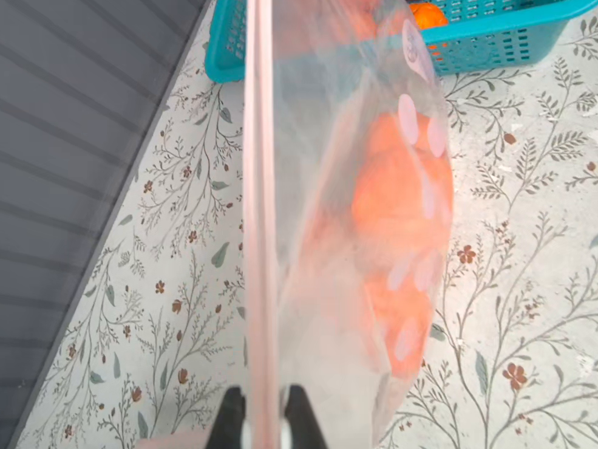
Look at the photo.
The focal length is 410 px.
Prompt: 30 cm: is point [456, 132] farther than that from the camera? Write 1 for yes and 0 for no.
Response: 1

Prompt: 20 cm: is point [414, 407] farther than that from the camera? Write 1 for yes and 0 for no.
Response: 1

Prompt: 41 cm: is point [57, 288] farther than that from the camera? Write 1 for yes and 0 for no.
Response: 1

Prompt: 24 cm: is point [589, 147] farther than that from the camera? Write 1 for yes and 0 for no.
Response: 1

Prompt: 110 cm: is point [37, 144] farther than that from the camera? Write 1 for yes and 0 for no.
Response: 0

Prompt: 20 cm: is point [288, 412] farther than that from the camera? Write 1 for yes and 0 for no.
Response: 0

